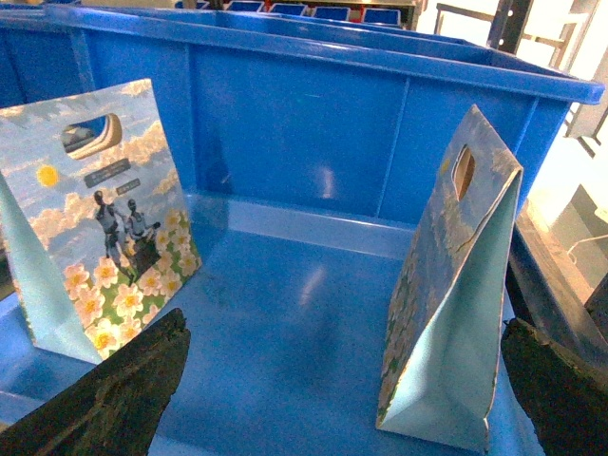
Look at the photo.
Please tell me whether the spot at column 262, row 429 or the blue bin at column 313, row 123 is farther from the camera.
It's the blue bin at column 313, row 123.
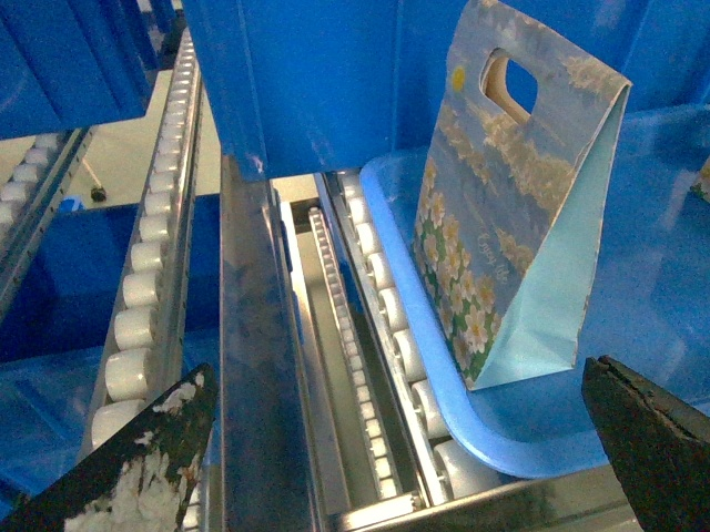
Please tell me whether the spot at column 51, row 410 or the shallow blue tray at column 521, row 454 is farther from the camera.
It's the spot at column 51, row 410.
